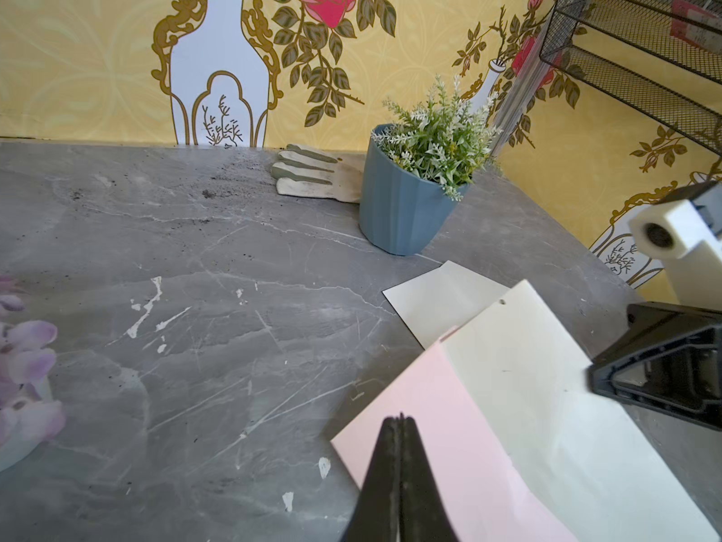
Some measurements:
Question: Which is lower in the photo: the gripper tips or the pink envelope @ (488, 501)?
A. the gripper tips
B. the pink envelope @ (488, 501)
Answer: B. the pink envelope @ (488, 501)

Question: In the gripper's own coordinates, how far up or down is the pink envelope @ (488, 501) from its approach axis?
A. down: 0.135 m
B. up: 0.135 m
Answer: A. down: 0.135 m

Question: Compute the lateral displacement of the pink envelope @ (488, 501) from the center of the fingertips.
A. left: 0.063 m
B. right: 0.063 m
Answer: B. right: 0.063 m

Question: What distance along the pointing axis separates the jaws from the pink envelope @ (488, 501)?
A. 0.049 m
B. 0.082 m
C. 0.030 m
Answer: A. 0.049 m

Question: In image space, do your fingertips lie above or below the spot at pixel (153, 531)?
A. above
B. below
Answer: A. above

